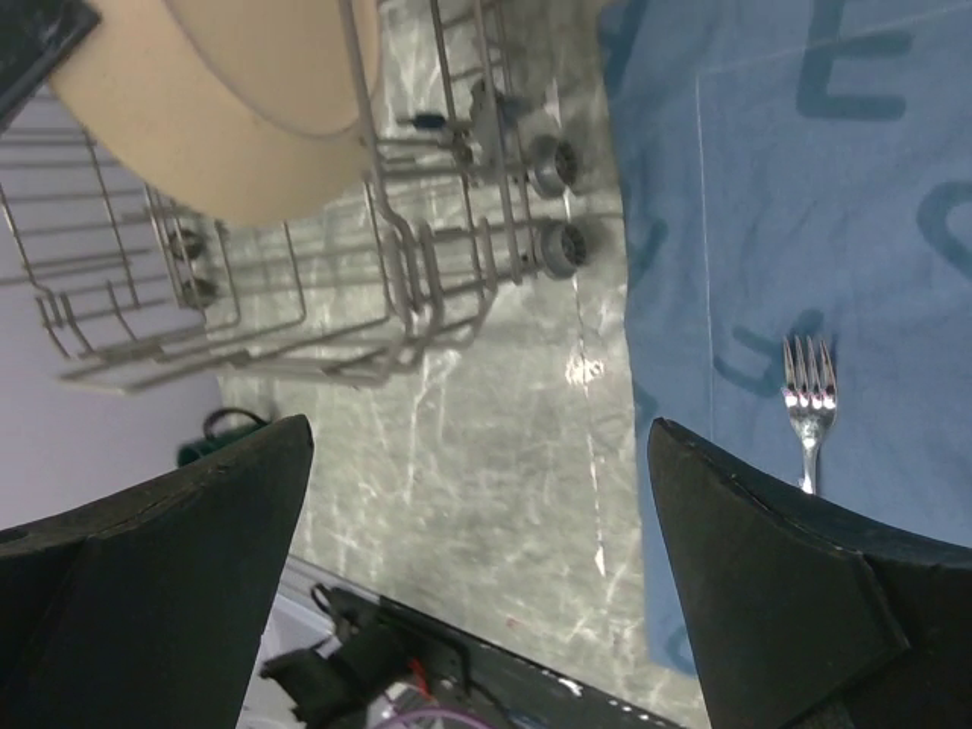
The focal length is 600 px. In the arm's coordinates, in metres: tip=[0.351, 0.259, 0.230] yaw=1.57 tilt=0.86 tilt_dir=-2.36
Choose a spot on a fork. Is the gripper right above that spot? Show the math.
Fork: at (811, 380)
Going straight down, the gripper lands at: (750, 301)
Error right in the image ≈ 0.034 m
Error up in the image ≈ -0.036 m
Image right, in the arm's axes = (cos(yaw), sin(yaw)) = (cos(1.57), sin(1.57)) = (0.001, 1.000)
Image up, in the arm's axes = (-sin(yaw), cos(yaw)) = (-1.000, 0.001)
Move = error right · image right + error up · image up = 0.034 · (0.001, 1.000) + (-0.036) · (-1.000, 0.001) = (0.036, 0.034) m
Target = tip + move = (0.351, 0.259) + (0.036, 0.034) = (0.387, 0.293) m
Length of the move = √(0.036² + 0.034²) = 0.050 m
Lined up (within 0.02 m)? 0.050 ≥ 0.02, so no
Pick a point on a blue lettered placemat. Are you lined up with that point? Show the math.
Blue lettered placemat: at (795, 132)
Going straight down, the gripper lands at: (750, 301)
Error right in the image ≈ 0.010 m
Error up in the image ≈ 0.081 m
Image right, in the arm's axes = (cos(yaw), sin(yaw)) = (cos(1.57), sin(1.57)) = (0.001, 1.000)
Image up, in the arm's axes = (-sin(yaw), cos(yaw)) = (-1.000, 0.001)
Move = error right · image right + error up · image up = 0.010 · (0.001, 1.000) + 0.081 · (-1.000, 0.001) = (-0.081, 0.010) m
Target = tip + move = (0.351, 0.259) + (-0.081, 0.010) = (0.270, 0.269) m
Length of the move = √((-0.081)² + 0.010²) = 0.082 m
Lined up (within 0.02 m)? 0.082 ≥ 0.02, so no
